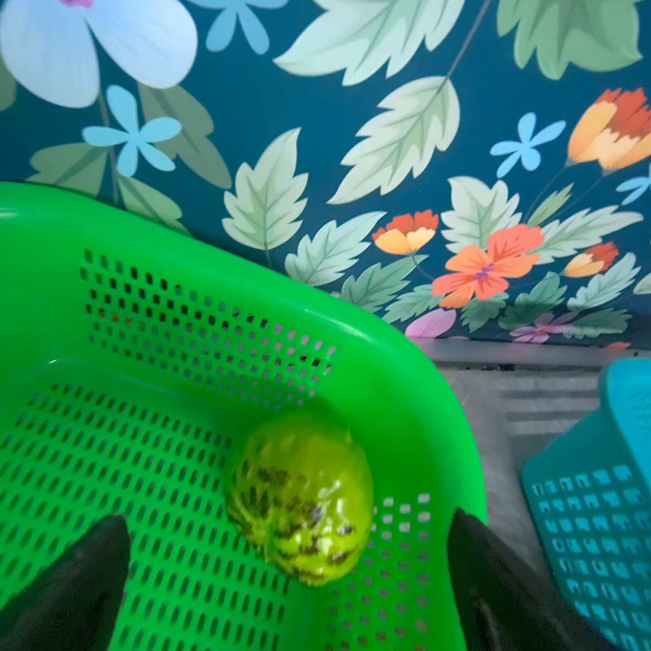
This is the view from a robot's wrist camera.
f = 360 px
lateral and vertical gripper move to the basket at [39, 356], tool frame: Left by 15.0 cm, down by 2.2 cm.
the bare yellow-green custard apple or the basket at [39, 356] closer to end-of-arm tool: The bare yellow-green custard apple.
